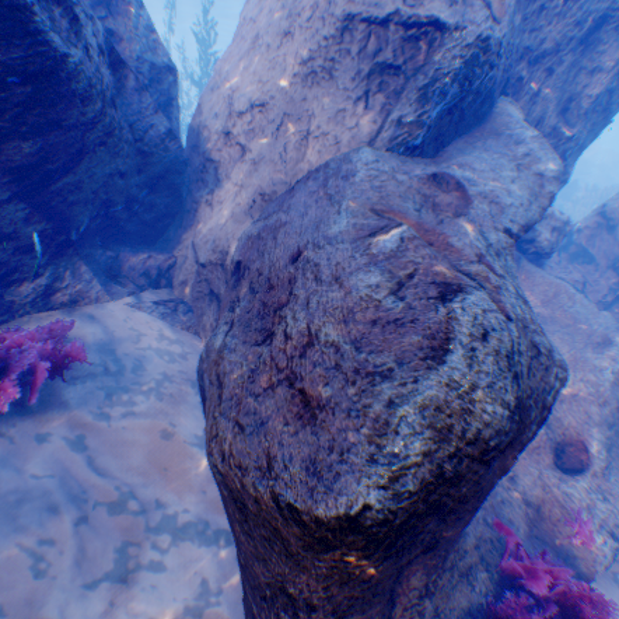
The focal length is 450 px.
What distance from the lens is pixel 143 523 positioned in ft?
12.6

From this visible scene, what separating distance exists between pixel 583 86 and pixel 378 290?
279 inches

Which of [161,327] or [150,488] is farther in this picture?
[161,327]

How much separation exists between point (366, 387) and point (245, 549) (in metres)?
1.33

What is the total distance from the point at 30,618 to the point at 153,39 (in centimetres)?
724

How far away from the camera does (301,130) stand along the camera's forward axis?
561 centimetres

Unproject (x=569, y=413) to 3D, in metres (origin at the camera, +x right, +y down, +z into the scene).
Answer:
(3.48, 1.40, 6.27)

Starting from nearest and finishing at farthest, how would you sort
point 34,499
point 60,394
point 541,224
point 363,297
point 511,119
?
point 363,297, point 34,499, point 60,394, point 511,119, point 541,224

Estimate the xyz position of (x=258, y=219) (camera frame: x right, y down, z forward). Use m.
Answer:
(-0.61, -1.06, 5.23)

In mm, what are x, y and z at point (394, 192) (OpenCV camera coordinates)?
(871, -1223, 4728)

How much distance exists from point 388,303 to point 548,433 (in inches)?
170

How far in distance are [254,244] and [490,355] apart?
2.85 m

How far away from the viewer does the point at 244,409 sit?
304 centimetres

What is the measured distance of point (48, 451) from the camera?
3.87 meters

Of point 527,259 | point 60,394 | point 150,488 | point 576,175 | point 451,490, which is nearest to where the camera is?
point 451,490

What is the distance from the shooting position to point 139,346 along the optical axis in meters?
5.40

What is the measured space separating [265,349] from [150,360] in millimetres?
2558

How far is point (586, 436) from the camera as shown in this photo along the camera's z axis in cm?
613

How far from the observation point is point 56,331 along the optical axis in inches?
175

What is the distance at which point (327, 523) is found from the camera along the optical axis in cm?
232

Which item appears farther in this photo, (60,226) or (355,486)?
(60,226)

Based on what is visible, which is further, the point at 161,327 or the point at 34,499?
the point at 161,327

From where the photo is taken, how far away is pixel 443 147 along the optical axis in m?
6.17
